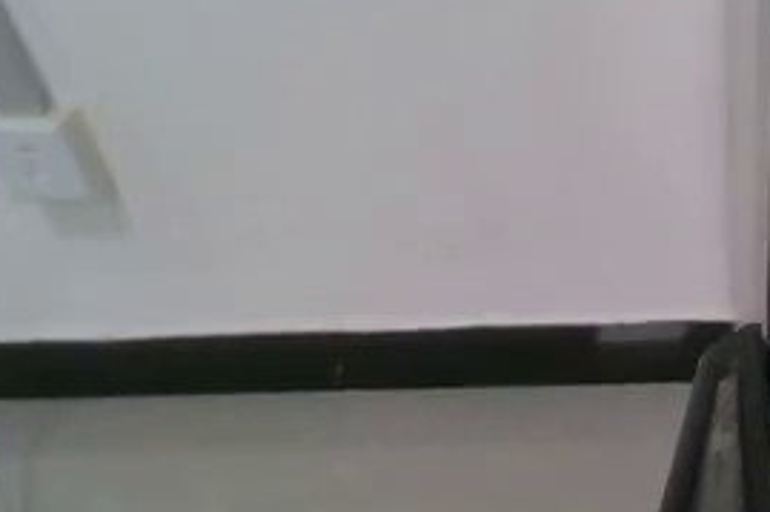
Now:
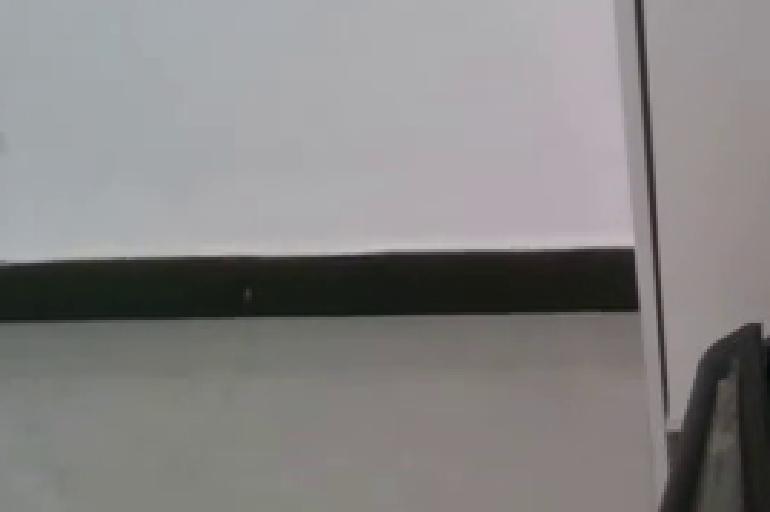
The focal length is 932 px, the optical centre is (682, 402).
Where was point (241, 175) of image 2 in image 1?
[351, 254]
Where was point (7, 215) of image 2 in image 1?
[129, 293]
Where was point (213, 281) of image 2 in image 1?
[315, 353]
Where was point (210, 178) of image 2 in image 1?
[322, 257]
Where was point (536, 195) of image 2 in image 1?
[623, 270]
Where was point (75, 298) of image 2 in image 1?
[183, 371]
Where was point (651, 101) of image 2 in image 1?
out of view
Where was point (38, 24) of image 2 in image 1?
[183, 119]
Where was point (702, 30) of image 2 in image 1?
out of view
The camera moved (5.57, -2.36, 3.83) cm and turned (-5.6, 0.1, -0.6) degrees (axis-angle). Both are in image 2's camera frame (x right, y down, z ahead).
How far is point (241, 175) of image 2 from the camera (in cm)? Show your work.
Match in image 1: (351, 254)
Lens distortion: small
Corrected for the turn = (351, 254) rotated by (5.6, -0.1, 0.6) degrees = (344, 155)
Parallax in x = 344 - 241 = 103 px
Pixels from centre = 344 - 682 = -338 px
Depth = (focal length · move right - pixels from centre · move ahead) / parallax = (932 · 5.57 - (-338) · 3.83) / 103 = (5191.24 - (-1294.54)) / 103 = 6485.78 / 103 = 63.0 cm
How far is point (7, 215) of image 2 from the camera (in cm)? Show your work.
Match in image 1: (129, 293)
Lens distortion: small
Corrected for the turn = (129, 293) rotated by (5.6, -0.1, 0.6) degrees = (119, 193)
Parallax in x = 119 - 7 = 112 px
Pixels from centre = 119 - 682 = -563 px
Depth = (focal length · move right - pixels from centre · move ahead) / parallax = (932 · 5.57 - (-563) · 3.83) / 112 = (5191.24 - (-2156.29)) / 112 = 7347.53 / 112 = 65.6 cm
